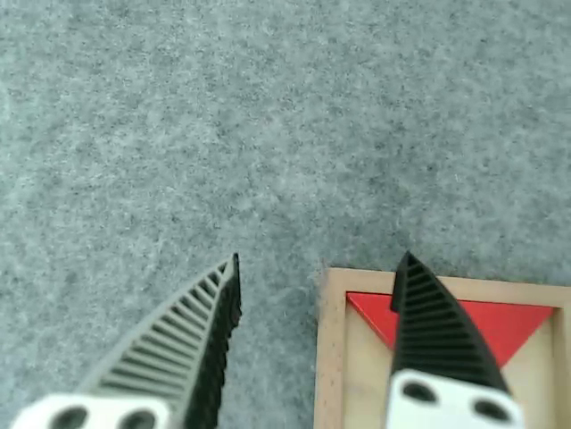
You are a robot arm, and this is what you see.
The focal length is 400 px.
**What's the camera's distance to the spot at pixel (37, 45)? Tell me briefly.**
From the lens, the spot at pixel (37, 45) is about 7.7 in away.

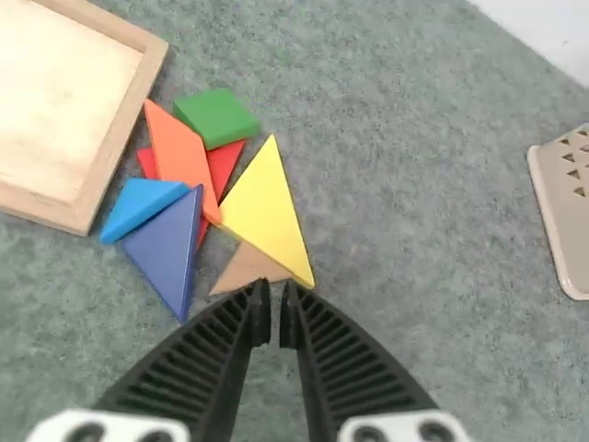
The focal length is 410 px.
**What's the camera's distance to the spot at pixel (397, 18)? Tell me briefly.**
From the lens, the spot at pixel (397, 18) is about 14.0 in away.

